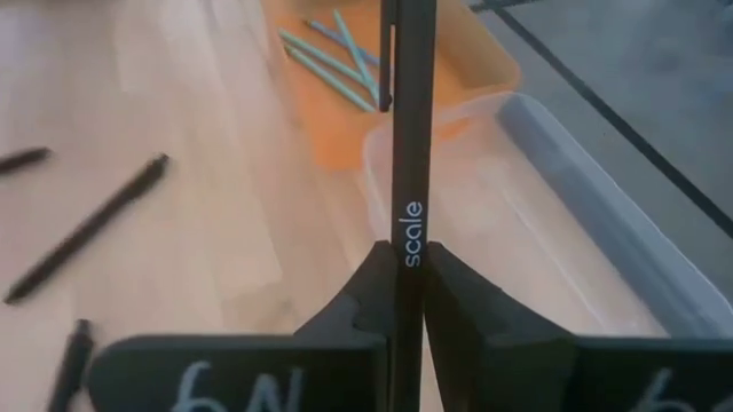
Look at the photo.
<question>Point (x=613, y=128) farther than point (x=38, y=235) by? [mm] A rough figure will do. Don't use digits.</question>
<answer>one thousand one hundred ninety millimetres</answer>
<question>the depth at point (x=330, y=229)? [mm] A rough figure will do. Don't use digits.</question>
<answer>three hundred two millimetres</answer>
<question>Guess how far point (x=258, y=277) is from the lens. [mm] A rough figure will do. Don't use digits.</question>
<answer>two hundred seventy-six millimetres</answer>
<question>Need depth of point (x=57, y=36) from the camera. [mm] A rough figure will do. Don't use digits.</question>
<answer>four hundred four millimetres</answer>
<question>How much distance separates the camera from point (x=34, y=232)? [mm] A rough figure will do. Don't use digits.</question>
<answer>two hundred seventy-nine millimetres</answer>
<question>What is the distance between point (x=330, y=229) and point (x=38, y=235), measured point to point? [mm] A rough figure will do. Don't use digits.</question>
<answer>two hundred twenty-one millimetres</answer>
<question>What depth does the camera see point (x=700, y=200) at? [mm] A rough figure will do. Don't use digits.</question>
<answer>one thousand two hundred ninety-nine millimetres</answer>
